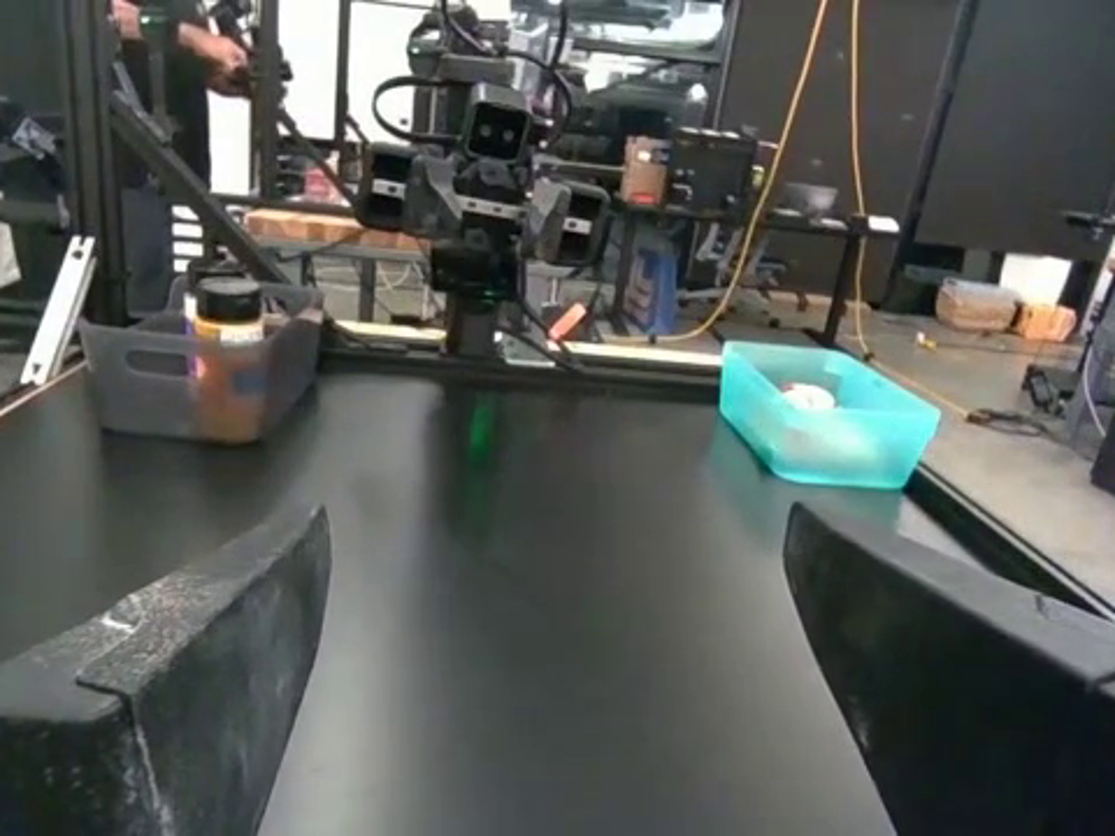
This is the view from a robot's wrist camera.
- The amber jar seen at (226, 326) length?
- About 4.6 inches
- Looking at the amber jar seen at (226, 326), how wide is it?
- About 1.8 inches
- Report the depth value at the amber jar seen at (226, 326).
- About 20.6 inches
